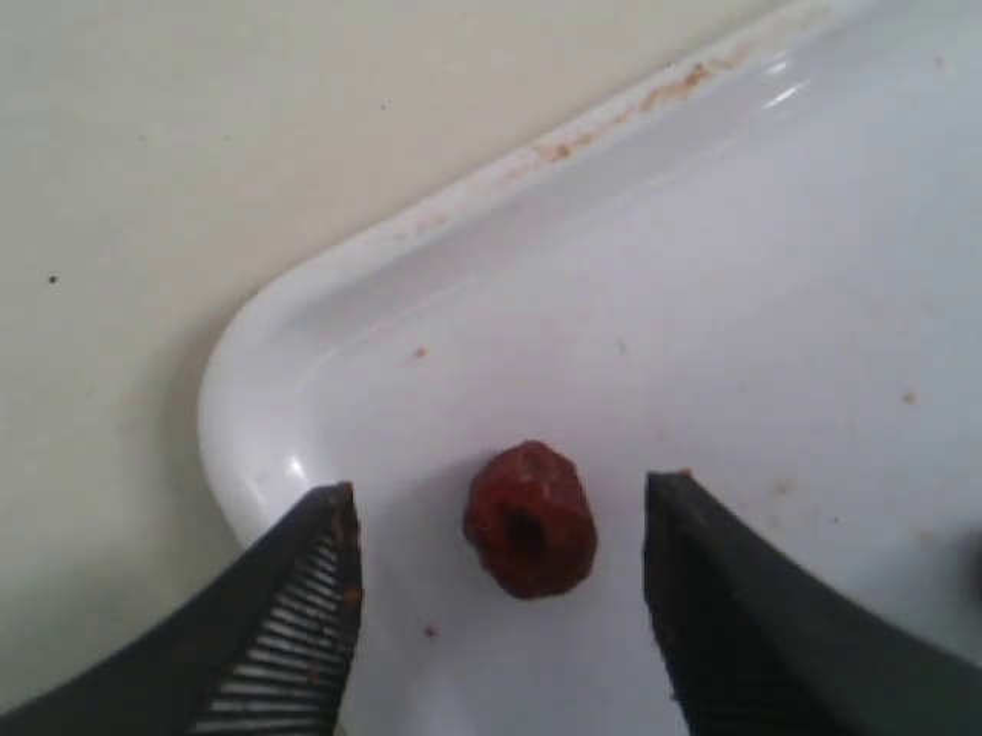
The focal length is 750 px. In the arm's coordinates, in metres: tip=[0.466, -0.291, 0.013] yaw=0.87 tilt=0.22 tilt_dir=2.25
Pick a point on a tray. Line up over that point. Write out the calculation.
Tray: pixel (717, 279)
Going straight down, the gripper lands at: (495, 506)
Gap right in the picture ≈ 0.043 m
Gap up in the picture ≈ 0.038 m
Picture right, in the arm's axes = (cos(yaw), sin(yaw)) = (cos(0.87), sin(0.87)) = (0.645, 0.764)
Picture up, in the arm's axes = (-sin(yaw), cos(yaw)) = (-0.764, 0.645)
Move = gap right * picture right + gap up * picture up = 0.043 * (0.645, 0.764) + 0.038 * (-0.764, 0.645) = (-0.001, 0.057) m
Target = tip + move = (0.466, -0.291) + (-0.001, 0.057) = (0.465, -0.234) m
Distance to move = sqrt((-0.001)^2 + 0.057^2) = 0.057 m
Lined up already (within 0.02 m)? 0.057 >= 0.02, so no
